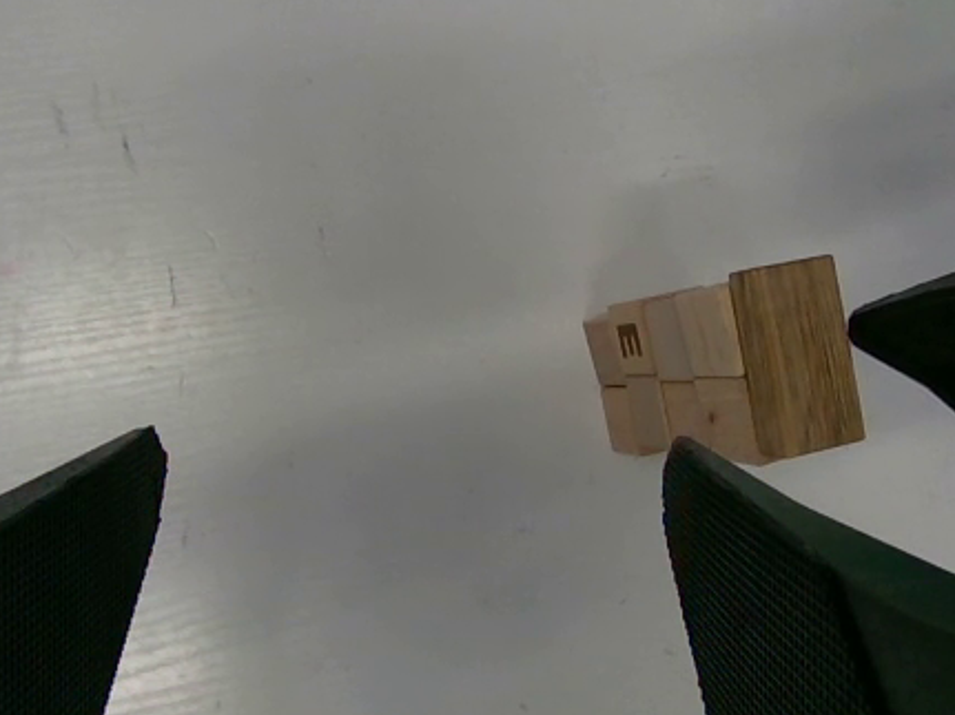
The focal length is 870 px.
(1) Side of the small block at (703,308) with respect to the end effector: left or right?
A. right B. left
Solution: A
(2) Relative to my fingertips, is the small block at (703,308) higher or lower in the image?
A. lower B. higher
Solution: B
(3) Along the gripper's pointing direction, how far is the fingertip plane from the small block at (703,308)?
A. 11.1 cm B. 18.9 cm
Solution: A
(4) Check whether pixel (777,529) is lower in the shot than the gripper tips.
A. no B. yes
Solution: B
